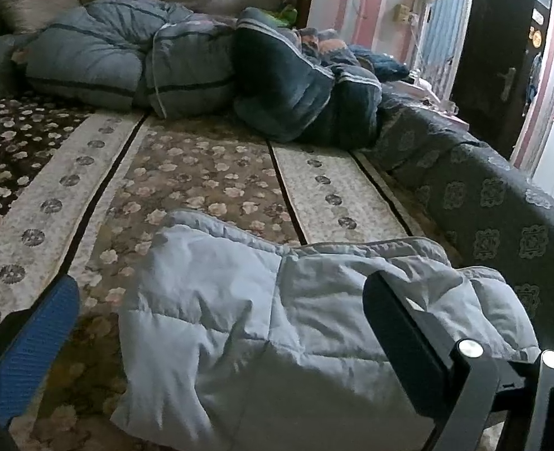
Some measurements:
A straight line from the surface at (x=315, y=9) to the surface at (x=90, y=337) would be 84 inches long.
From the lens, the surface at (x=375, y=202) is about 36 inches away.
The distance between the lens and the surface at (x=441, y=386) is 3 inches.
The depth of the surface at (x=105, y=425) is 12 inches.
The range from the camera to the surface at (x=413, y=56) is 82 inches.
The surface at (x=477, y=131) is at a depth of 95 inches.
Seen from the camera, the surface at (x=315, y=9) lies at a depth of 72 inches.
